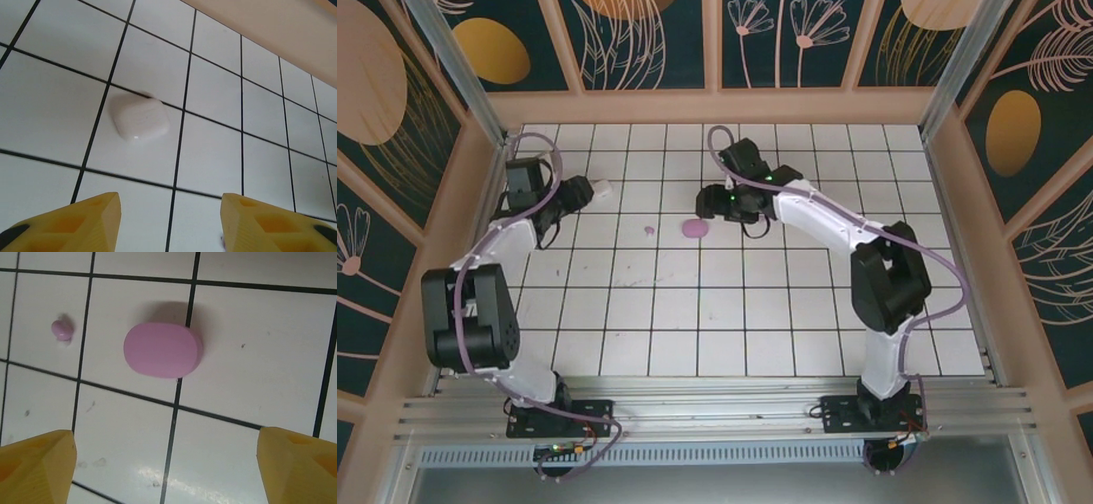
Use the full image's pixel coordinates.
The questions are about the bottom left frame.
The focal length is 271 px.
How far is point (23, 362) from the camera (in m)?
0.29
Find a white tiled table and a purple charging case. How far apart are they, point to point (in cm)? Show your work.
White tiled table: at (269, 299), depth ≈ 19.0 cm
Purple charging case: at (163, 349), depth ≈ 19.6 cm
Gap in the image plane ≈ 8.3 cm
Depth gap = 19.6 - 19.0 = 0.6 cm
Straight-line distance = sqrt(gap in the image plane^2 + depth gap^2) = sqrt(8.3^2 + 0.6^2) = 8.3 cm
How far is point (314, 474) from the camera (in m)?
0.06
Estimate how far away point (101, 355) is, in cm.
24.7
